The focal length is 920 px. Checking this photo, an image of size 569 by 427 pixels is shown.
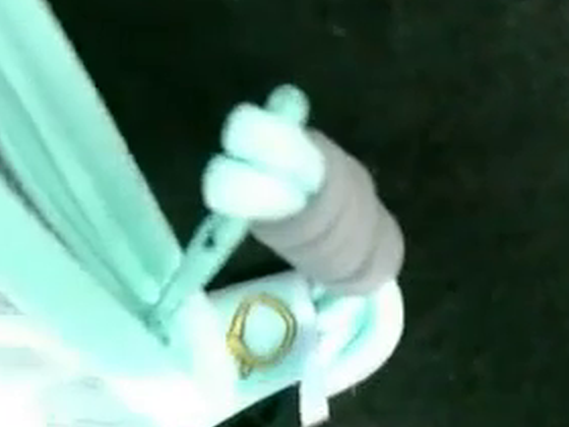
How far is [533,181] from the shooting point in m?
0.150

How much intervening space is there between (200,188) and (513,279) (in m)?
0.056

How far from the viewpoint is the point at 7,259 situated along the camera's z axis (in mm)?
134

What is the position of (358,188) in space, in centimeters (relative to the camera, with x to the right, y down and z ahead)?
(1.1, -0.4, 14.1)

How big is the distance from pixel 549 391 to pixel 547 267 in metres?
0.027

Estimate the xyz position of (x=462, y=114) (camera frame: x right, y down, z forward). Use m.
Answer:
(0.028, -0.016, 0.146)

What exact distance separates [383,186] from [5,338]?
6.5 cm

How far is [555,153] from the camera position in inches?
5.80

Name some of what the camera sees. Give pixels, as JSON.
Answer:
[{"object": "small gold ring", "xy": [261, 328]}]

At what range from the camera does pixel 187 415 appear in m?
0.154

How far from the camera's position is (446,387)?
0.170m

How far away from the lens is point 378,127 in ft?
0.485

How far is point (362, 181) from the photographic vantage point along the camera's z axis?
0.468ft

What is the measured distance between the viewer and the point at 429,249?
15.7 cm

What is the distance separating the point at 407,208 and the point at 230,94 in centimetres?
3.4
